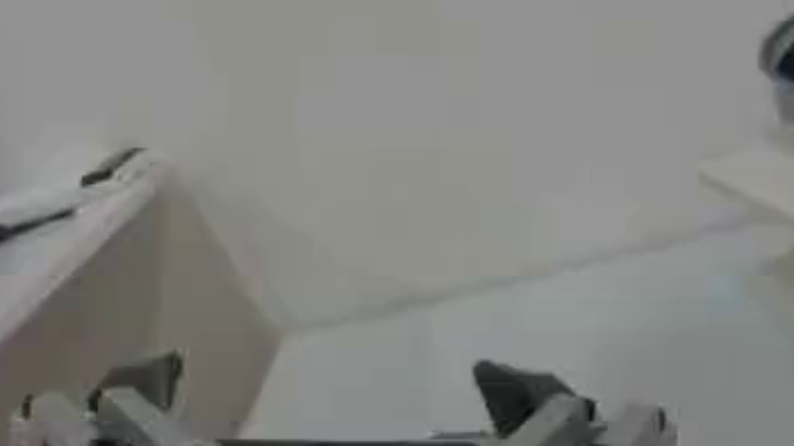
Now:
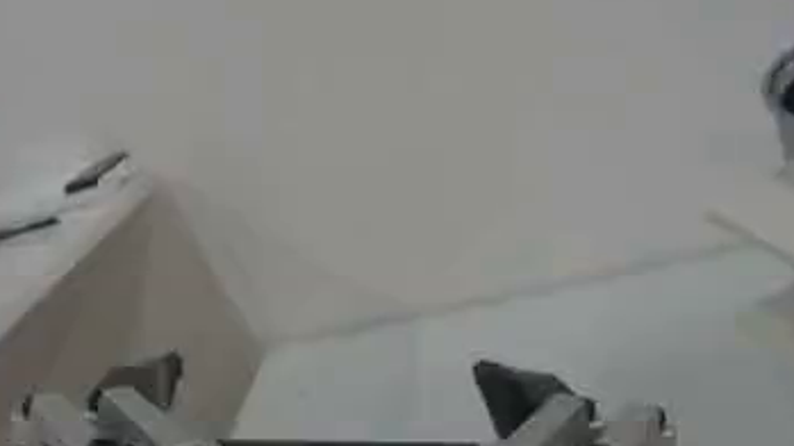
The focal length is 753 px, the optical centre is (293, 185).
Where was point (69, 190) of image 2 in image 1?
[85, 182]
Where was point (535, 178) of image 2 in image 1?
[544, 159]
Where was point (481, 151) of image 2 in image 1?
[489, 133]
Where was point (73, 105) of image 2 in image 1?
[87, 101]
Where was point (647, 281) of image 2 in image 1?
[659, 258]
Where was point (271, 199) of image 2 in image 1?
[284, 187]
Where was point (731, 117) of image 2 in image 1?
[739, 92]
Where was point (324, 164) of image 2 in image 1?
[334, 152]
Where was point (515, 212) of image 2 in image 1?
[525, 194]
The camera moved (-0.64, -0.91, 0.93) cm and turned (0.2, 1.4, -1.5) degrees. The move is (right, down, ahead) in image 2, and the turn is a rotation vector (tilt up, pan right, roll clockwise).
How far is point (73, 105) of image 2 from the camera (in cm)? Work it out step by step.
Same point in image 1: (87, 101)
Lens distortion: small
Without the rotation = (87, 101) rotated by (-0.2, -1.4, 1.5) degrees = (69, 97)
Disparity in y = 97 - 105 = -8 px, too small to triangulate
Estimated depth ≈ 73.9 cm
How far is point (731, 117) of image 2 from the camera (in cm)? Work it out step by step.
Same point in image 1: (739, 92)
Lens distortion: small
Without the rotation = (739, 92) rotated by (-0.2, -1.4, 1.5) degrees = (717, 107)
Disparity in x = 717 - 731 = -14 px
Pixels from centre = 717 - 293 = 424 px
Depth = (focal length × move right - pixels from centre × move ahead) / disparity = (753 × (-0.64) - 424 × 0.93) / (-14) = (-481.92 - 394.32) / (-14) = -876.24 / (-14) = 62.6 cm
